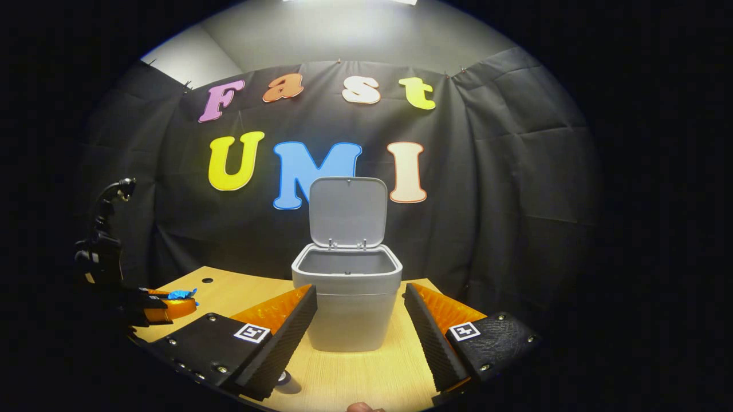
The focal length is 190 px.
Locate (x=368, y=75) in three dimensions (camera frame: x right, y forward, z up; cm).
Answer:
(3.8, 70.4, 80.6)

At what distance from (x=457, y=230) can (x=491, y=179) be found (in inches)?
12.79

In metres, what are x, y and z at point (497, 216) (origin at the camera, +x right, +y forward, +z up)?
(0.620, 0.664, -0.027)

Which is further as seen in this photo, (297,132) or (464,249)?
(464,249)

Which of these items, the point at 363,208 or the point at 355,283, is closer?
the point at 355,283

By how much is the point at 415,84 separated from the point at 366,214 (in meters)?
0.88

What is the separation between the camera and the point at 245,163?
0.65m

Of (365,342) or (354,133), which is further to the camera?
(354,133)

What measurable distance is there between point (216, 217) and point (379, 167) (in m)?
0.77

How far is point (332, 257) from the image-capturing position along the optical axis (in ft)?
1.52

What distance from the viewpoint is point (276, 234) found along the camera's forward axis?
69.0 centimetres

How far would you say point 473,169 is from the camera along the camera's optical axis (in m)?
0.77

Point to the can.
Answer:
(283, 377)

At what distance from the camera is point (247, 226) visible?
66.6cm

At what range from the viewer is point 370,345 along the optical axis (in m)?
0.32

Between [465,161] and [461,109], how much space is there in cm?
36.8

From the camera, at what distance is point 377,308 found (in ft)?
0.97

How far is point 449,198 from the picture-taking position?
771mm
